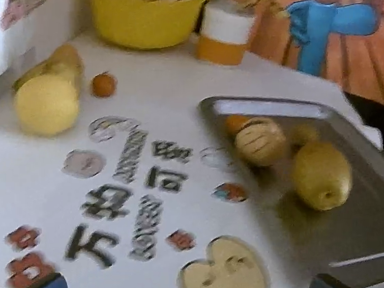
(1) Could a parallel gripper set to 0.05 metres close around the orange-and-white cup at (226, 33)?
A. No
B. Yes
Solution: A.
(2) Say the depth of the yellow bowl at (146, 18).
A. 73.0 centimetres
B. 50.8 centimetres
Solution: B.
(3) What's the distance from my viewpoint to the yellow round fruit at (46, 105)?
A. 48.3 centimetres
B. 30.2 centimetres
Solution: B.
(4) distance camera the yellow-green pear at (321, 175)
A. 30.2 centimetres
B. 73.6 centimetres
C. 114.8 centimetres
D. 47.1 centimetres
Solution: A.
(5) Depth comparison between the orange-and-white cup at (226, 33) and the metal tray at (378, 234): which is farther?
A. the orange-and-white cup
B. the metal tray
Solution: A.
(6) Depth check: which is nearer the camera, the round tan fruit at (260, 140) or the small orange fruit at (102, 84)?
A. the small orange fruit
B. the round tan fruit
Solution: B.
